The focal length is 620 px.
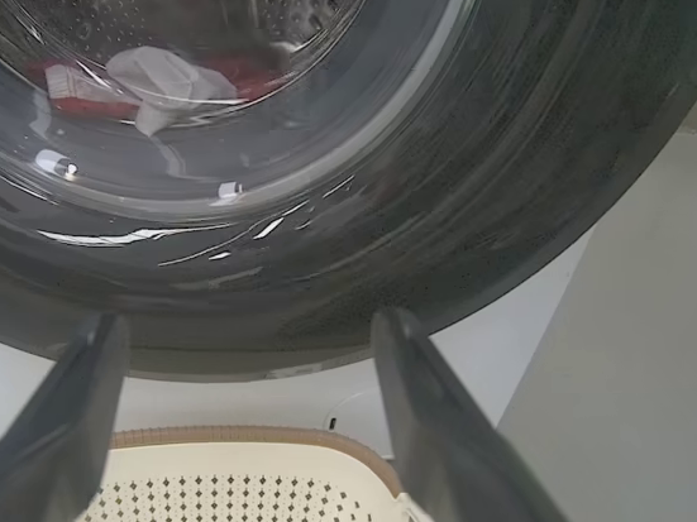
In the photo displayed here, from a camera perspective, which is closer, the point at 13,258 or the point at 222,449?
the point at 13,258

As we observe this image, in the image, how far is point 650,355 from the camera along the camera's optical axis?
81.8 cm

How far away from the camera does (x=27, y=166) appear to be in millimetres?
354

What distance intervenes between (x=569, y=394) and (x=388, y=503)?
14.74 inches

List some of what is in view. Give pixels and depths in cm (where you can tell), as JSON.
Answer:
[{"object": "clothes", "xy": [168, 84], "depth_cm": 42.1}, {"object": "washing machine door", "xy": [579, 101]}]

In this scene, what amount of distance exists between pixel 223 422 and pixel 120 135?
0.254 m

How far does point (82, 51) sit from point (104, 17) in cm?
2.8

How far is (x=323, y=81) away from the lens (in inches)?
15.13

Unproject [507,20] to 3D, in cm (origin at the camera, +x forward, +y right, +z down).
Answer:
(30.9, 7.5, -11.4)

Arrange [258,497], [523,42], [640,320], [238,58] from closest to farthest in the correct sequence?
1. [523,42]
2. [238,58]
3. [258,497]
4. [640,320]

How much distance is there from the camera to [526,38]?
0.305 m

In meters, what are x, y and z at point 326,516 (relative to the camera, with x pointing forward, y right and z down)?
(0.498, -0.017, 0.209)

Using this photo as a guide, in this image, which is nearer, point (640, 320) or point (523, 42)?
point (523, 42)

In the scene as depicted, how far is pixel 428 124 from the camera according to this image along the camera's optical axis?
342 millimetres

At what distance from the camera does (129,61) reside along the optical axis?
1.355ft

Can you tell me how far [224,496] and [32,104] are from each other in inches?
12.98

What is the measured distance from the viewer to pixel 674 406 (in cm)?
75.7

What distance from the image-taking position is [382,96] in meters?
0.361
